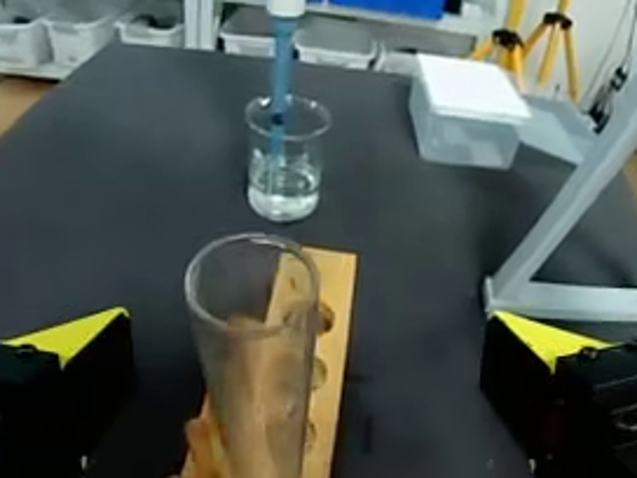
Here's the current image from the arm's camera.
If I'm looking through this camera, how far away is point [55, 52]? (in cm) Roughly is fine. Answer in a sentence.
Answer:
Point [55, 52] lies at roughly 189 centimetres from the camera.
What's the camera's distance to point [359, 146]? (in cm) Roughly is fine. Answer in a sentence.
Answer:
The distance from the camera to point [359, 146] comes out to 49 centimetres.
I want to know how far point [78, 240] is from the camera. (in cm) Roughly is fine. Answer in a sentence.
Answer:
From the viewpoint of this photo, point [78, 240] is 35 centimetres away.
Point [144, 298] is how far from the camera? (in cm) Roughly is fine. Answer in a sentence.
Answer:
The estimated depth of point [144, 298] from the camera is 32 centimetres.
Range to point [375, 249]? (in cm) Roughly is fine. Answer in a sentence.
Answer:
The z-distance from the camera to point [375, 249] is 38 centimetres.
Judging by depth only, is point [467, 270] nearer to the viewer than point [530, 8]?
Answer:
Yep
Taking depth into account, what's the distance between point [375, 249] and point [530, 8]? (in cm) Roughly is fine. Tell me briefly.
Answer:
Straight-line distance, point [375, 249] to point [530, 8]: 212 centimetres.
